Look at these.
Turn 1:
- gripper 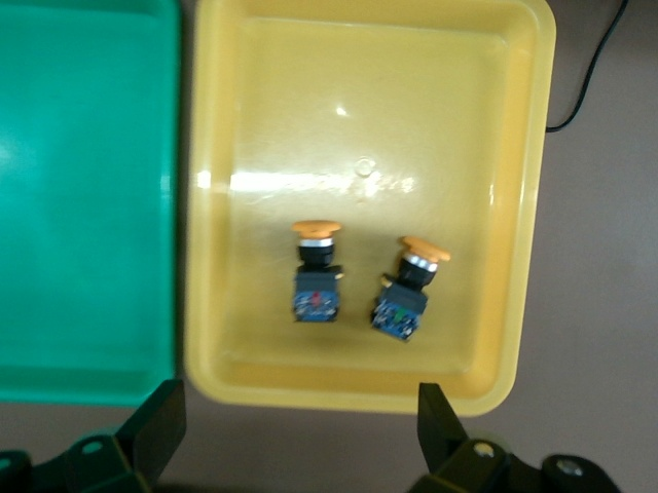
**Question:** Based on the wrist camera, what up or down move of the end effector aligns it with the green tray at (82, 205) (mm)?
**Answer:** 76 mm up

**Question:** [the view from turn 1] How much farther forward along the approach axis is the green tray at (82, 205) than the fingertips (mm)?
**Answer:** ~173 mm

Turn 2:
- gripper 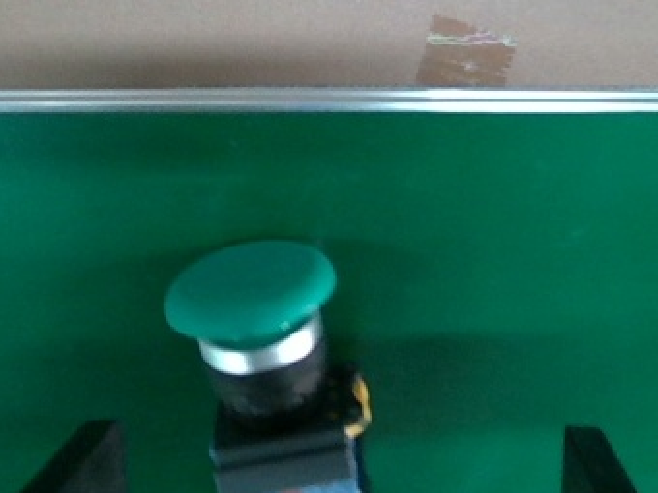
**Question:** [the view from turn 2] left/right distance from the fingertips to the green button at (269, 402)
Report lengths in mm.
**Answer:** 19 mm to the left

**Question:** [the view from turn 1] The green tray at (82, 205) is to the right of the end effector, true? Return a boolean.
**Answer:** False

